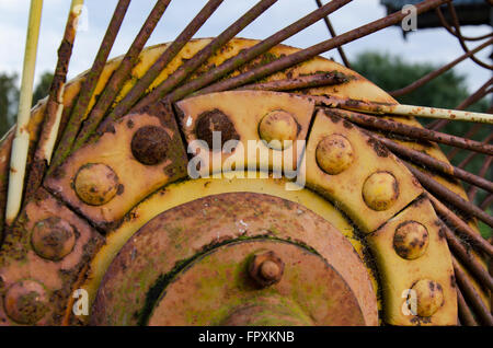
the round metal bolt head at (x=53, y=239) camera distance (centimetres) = 54.8
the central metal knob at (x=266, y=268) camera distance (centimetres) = 50.9
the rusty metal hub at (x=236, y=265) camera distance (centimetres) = 52.7
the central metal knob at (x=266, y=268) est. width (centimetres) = 2.3
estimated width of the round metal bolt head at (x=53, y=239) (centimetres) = 3.0
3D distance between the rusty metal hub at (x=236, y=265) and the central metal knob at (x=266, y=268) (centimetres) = 2.7
